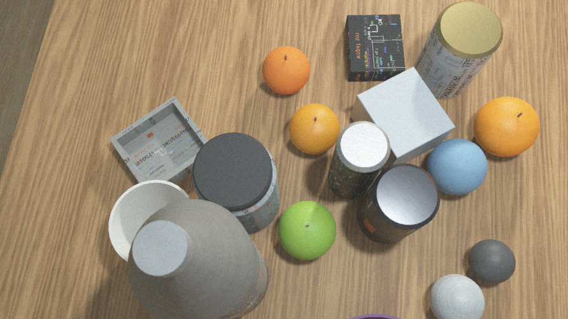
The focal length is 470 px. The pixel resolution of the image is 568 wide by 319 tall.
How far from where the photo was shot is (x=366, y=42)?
2.009 ft

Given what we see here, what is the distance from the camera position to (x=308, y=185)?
0.59 metres

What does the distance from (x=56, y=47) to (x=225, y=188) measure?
0.38 meters

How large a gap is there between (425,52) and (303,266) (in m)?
0.29

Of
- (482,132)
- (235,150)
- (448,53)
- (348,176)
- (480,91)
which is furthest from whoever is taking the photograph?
(480,91)

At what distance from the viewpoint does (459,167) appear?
0.52 meters

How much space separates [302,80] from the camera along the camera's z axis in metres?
0.59

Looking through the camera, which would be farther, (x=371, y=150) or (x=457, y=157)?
(x=457, y=157)

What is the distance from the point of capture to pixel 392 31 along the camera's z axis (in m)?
0.62

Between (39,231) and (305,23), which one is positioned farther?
(305,23)

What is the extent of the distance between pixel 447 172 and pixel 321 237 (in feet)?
0.52

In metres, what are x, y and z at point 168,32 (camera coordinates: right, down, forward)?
(-0.159, -0.175, 0.654)

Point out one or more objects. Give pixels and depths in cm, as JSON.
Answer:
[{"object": "ball", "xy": [456, 298], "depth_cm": 49.1}, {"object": "can", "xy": [398, 204], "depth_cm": 45.4}]

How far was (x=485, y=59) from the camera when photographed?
20.70 inches

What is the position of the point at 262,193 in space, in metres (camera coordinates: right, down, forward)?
(-0.020, 0.032, 0.437)

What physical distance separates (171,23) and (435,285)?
0.48 m

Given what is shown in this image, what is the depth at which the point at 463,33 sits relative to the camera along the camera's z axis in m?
0.52

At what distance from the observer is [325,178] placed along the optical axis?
58.9 cm
